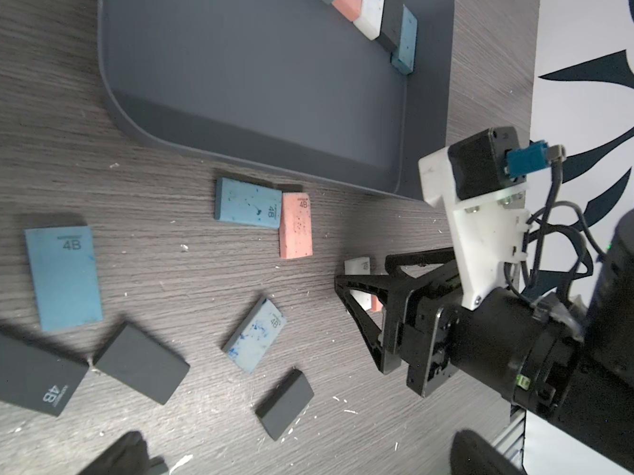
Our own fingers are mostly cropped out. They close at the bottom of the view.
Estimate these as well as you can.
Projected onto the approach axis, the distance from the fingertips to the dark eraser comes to 10.6 cm.
